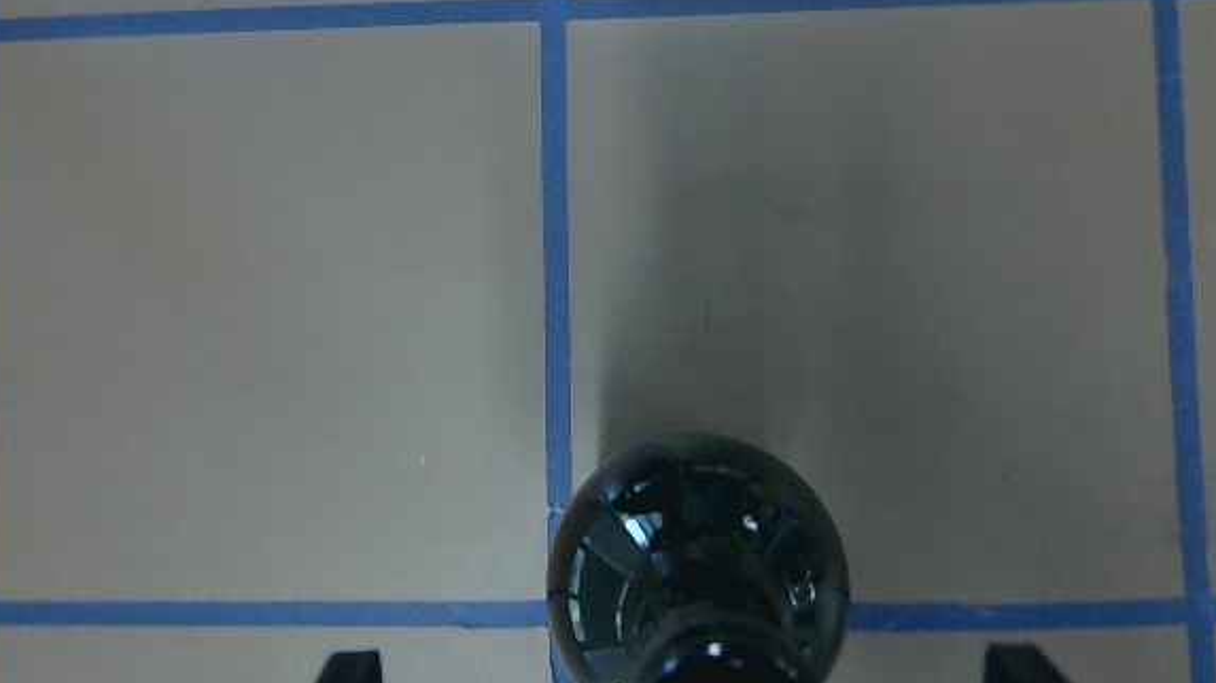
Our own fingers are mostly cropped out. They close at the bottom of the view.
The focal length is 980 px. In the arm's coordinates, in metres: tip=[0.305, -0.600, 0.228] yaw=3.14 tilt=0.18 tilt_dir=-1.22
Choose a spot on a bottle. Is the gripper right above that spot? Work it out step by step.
Bottle: at (695, 571)
Where the gripper would land: (676, 671)
Gap right in the picture ≈ 0.004 m
Gap up in the picture ≈ 0.012 m
Picture right, in the arm's axes = (cos(yaw), sin(yaw)) = (cos(3.14), sin(3.14)) = (-1.000, 0.002)
Picture up, in the arm's axes = (-sin(yaw), cos(yaw)) = (-0.002, -1.000)
Move = gap right × picture right + gap up × picture up = 0.004 × (-1.000, 0.002) + 0.012 × (-0.002, -1.000) = (-0.004, -0.012) m
New position = tip + move = (0.305, -0.600) + (-0.004, -0.012) = (0.301, -0.612) m
Distance to move = √((-0.004)² + (-0.012)²) = 0.013 m
Lined up (within 0.02 m)? 0.013 < 0.02, so yes
